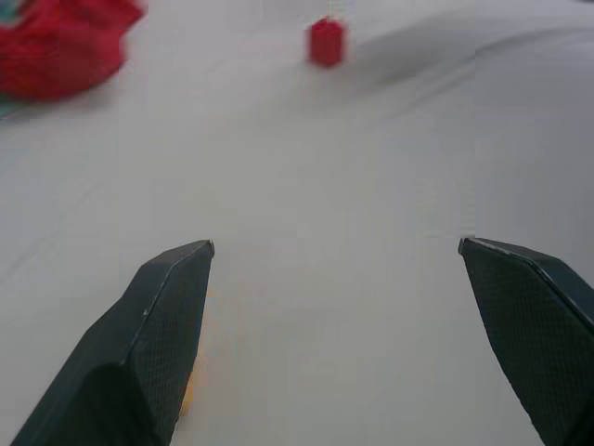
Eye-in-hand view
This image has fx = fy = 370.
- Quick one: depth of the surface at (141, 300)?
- 6.5 cm.
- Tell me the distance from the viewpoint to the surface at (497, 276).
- 8.5 cm.
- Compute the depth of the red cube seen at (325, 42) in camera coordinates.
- 39.1 cm.
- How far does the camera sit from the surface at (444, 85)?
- 37.4 cm.
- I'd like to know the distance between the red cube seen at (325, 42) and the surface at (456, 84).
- 14.4 cm.
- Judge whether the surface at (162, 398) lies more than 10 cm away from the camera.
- No.
